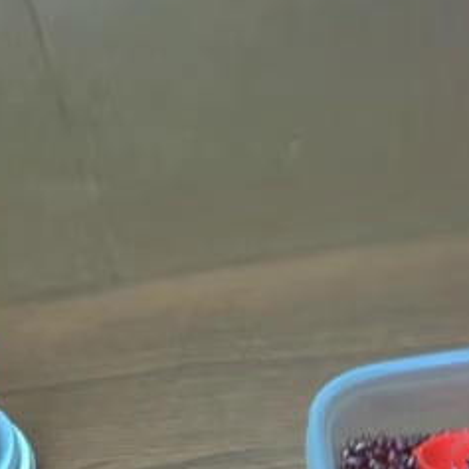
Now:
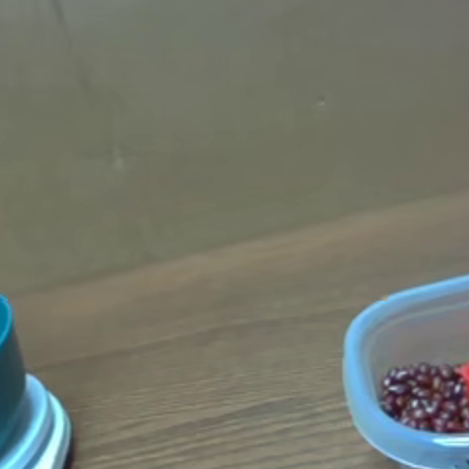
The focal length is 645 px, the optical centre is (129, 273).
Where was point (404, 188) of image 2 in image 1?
[370, 230]
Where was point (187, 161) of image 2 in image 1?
[160, 189]
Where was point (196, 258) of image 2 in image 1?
[165, 283]
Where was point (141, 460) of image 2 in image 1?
out of view
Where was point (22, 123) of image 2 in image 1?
out of view
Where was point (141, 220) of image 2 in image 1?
[112, 243]
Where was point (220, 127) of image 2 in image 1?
[195, 159]
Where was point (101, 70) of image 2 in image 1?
[80, 94]
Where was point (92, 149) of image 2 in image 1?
[66, 171]
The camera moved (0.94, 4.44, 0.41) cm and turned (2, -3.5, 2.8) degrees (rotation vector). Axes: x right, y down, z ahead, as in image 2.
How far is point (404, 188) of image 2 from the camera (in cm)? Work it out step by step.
Same point in image 1: (370, 230)
Lens distortion: small
With the camera's turn undone = (370, 230) rotated by (-2, 3.5, -2.8) degrees = (414, 239)
Parallax in y = 239 - 188 = 51 px
Pixels from centre = 239 - 273 = -34 px
Depth = (focal length · move down - pixels from centre · move ahead) / parallax = (645 · 4.44 - (-34) · 0.41) / 51 = (2863.8 - (-13.94)) / 51 = 2877.74 / 51 = 56.4 cm
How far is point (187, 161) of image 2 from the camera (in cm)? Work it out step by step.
Same point in image 1: (160, 189)
Lens distortion: small
With the camera's turn undone = (160, 189) rotated by (-2, 3.5, -2.8) degrees = (196, 209)
Parallax in y = 209 - 161 = 48 px
Pixels from centre = 209 - 273 = -64 px
Depth = (focal length · move down - pixels from centre · move ahead) / parallax = (645 · 4.44 - (-64) · 0.41) / 48 = (2863.8 - (-26.24)) / 48 = 2890.04 / 48 = 60.2 cm
